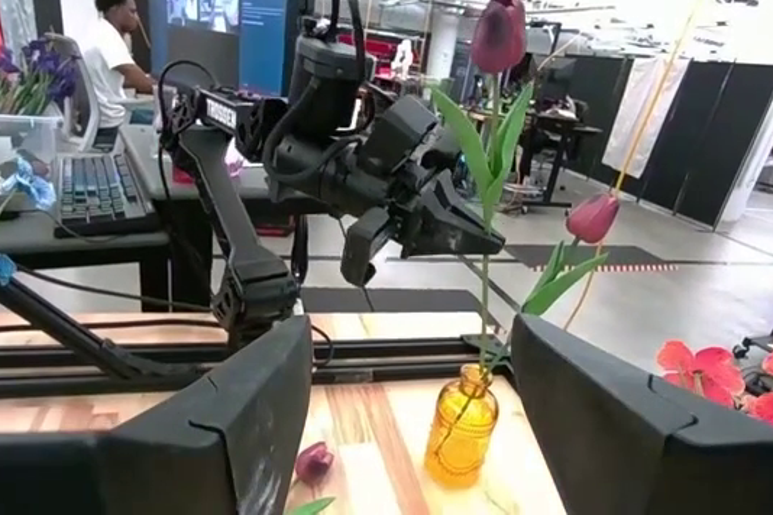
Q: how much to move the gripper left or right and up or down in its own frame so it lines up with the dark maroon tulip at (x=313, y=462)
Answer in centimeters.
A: It's 7 centimeters to the left and 30 centimeters down.
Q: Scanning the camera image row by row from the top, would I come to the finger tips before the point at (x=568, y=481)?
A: Yes.
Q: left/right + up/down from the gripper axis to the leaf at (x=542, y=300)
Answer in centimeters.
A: The sideways and vertical offset from the gripper's axis to the leaf at (x=542, y=300) is 15 centimeters to the right and 13 centimeters down.
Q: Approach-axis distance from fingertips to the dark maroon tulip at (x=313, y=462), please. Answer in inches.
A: Roughly 11 inches.
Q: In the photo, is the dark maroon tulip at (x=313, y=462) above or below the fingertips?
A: The dark maroon tulip at (x=313, y=462) appears below the fingertips in the photo.
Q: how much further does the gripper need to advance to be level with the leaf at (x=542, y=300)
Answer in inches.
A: About 12 inches along the axis.
